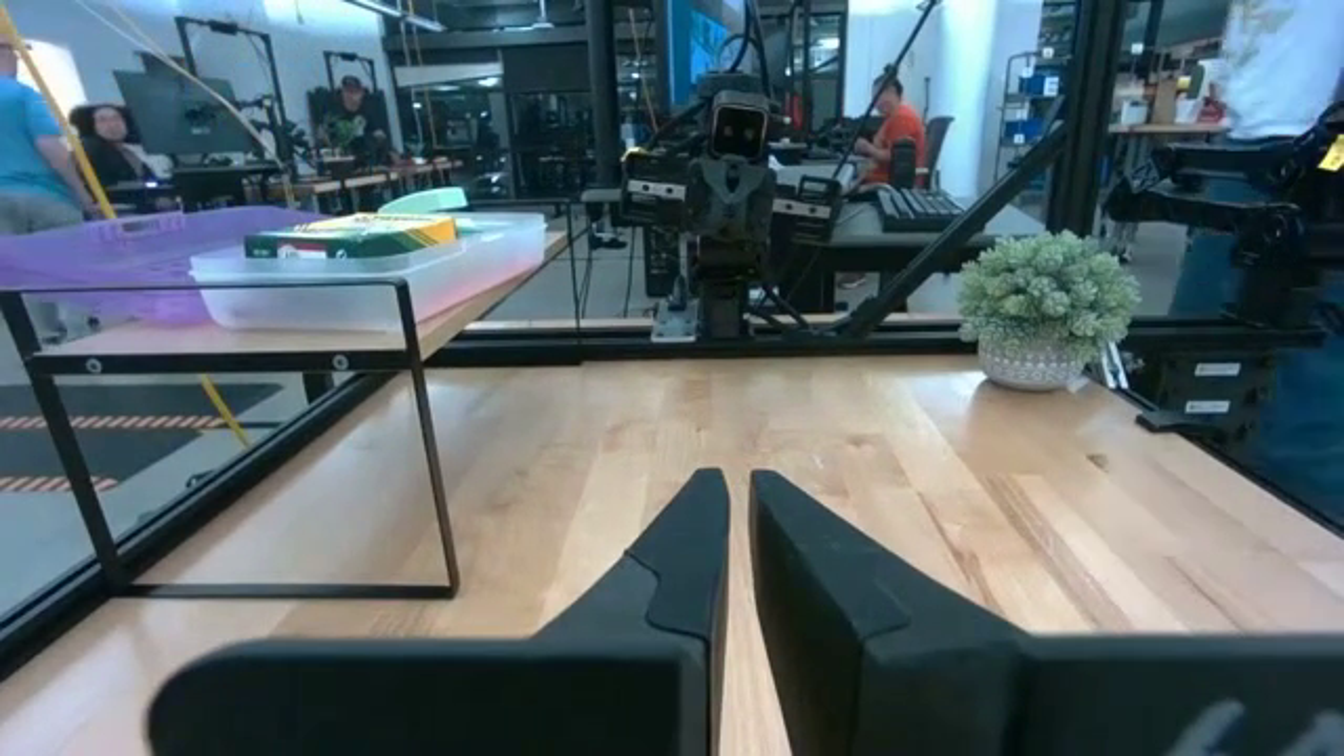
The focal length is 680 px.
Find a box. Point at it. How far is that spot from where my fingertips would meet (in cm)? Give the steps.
Where the fingertips would meet: pixel (740, 503), depth ≈ 11.0 cm
Box: pixel (366, 234), depth ≈ 36.7 cm
Ahead = object depth - fingertip depth = 36.7 - 11.0 = 25.7 cm
Right of the fingertips ≈ -17.9 cm
Down from the fingertips ≈ -10.0 cm
Distance = sqrt(ahead^2 + right^2 + down^2) = sqrt(25.7^2 + (-17.9)^2 + (-10.0)^2) = 32.9 cm
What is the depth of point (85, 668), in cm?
32.5
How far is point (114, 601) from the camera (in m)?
0.371
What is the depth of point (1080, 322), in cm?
56.4
